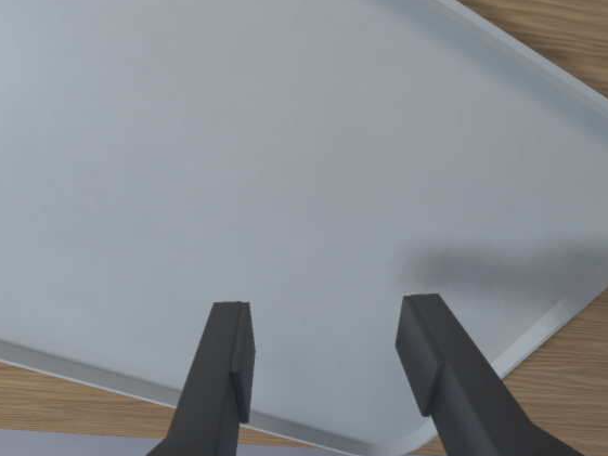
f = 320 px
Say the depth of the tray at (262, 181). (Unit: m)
The tray at (262, 181) sits about 0.130 meters away.
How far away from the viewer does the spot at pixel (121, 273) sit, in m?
0.148 meters.
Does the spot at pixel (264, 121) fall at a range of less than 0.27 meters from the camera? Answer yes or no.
Yes.
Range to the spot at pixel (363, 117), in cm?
I'd estimate 12.0 centimeters.
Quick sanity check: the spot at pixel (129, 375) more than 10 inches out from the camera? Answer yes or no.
No.
